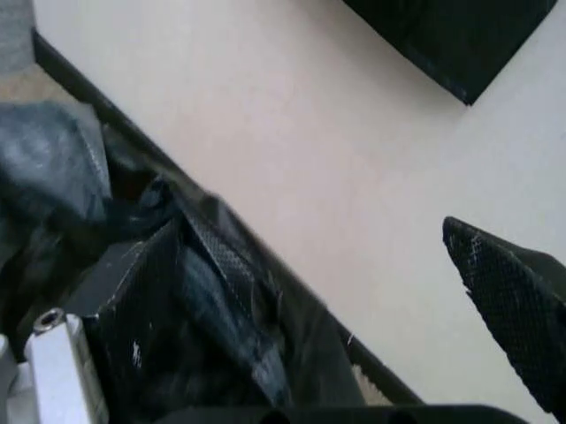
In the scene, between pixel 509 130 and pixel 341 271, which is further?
pixel 341 271

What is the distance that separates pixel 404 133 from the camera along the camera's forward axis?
1.161 ft

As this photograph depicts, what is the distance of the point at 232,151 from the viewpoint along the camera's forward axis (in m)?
0.494

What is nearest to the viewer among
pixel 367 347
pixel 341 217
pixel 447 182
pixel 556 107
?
pixel 556 107

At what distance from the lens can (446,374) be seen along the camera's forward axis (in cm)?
47.6

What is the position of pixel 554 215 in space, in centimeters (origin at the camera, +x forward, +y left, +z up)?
(31.8, -30.9, -0.1)

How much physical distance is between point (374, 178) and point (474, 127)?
0.401ft

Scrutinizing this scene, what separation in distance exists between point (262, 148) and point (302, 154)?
6.9 cm

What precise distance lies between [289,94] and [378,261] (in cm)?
23.3

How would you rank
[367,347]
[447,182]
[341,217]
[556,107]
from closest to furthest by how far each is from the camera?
[556,107] → [447,182] → [341,217] → [367,347]

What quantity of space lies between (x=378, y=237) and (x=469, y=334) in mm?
175

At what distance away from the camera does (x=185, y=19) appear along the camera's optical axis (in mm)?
427

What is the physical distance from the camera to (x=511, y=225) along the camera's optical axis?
341 millimetres

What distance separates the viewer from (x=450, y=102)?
0.319 meters

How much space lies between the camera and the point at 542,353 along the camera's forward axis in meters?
0.072

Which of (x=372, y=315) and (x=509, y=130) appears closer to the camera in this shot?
(x=509, y=130)

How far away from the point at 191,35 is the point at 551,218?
501 millimetres

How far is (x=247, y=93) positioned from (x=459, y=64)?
27.4cm

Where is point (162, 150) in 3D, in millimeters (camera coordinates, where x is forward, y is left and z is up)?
(574, 233, 96)

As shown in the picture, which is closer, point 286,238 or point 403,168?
point 403,168

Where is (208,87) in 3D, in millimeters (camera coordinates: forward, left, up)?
(461, 113, 153)

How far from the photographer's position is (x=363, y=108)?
1.196 feet

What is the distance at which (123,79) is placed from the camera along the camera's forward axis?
535mm
